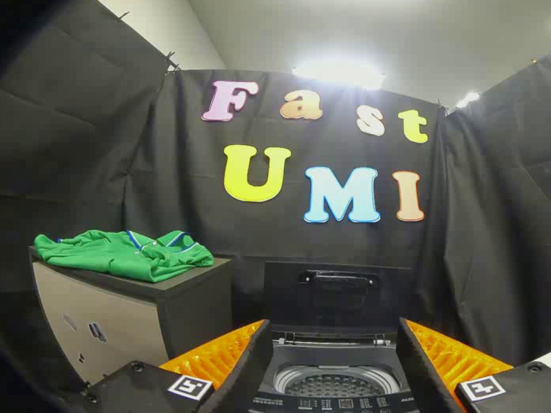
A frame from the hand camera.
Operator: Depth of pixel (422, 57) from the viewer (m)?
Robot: 1.655 m
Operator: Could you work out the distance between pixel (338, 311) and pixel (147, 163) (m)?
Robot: 1.116 m
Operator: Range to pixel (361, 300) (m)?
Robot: 0.525 m
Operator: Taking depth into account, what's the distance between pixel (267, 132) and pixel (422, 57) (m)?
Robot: 1.810 m
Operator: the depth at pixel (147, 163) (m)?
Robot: 1.124 m
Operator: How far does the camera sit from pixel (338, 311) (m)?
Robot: 0.531 m
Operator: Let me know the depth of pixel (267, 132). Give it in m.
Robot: 1.241 m
